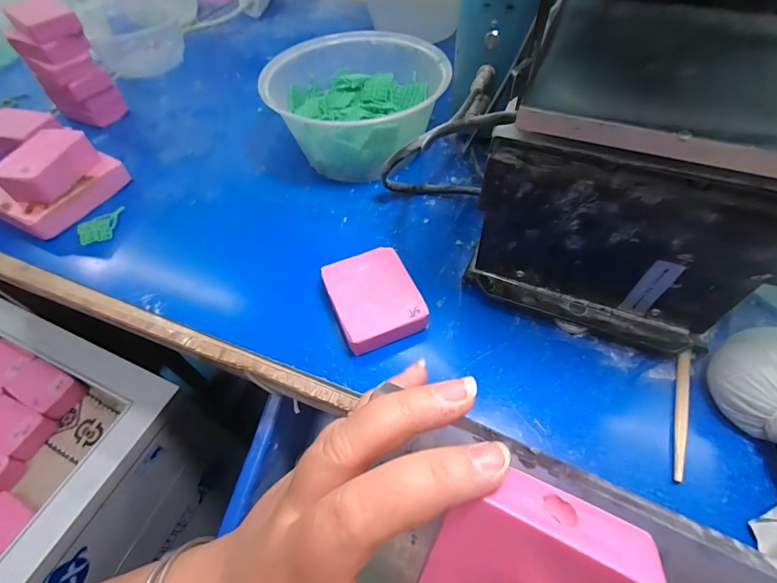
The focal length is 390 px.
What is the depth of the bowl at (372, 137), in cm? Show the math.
Edge pixels: (258, 81), (450, 81)
Physical span ≈ 18.9 cm
Span in pixels = 450 − 258 = 192 px
Depth = focal length × physical span ÷ span in pixels = 390 × 18.9 ÷ 192 = 38.4 cm
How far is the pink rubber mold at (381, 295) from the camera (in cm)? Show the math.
Edge pixels: (359, 254), (393, 342)
Physical span ≈ 6.8 cm
Span in pixels = √((393 − 359)² + (342 − 254)²) = 94 px
Depth = focal length × physical span ÷ span in pixels = 390 × 6.8 ÷ 94 = 28.2 cm
